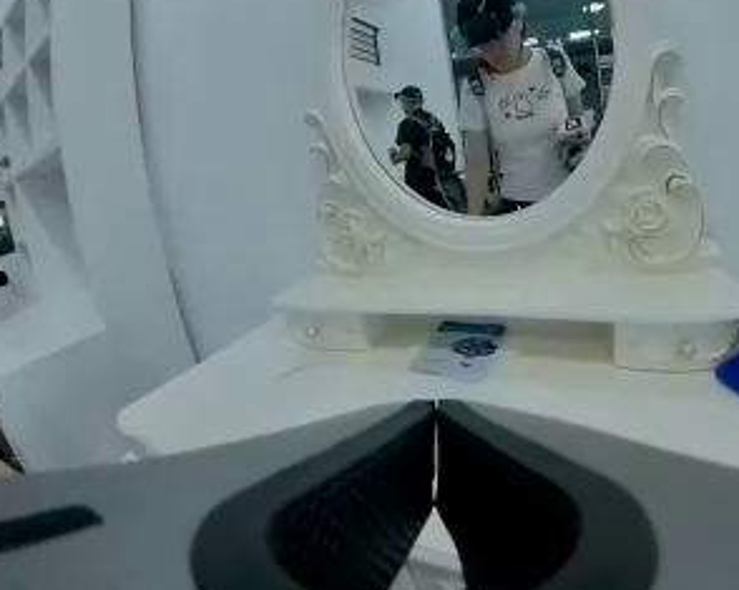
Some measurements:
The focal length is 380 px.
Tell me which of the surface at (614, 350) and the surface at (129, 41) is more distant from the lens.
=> The surface at (129, 41).
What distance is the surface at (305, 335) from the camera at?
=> 27.2 inches.
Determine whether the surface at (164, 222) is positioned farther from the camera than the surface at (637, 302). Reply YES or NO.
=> YES.
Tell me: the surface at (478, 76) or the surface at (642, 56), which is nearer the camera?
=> The surface at (642, 56).
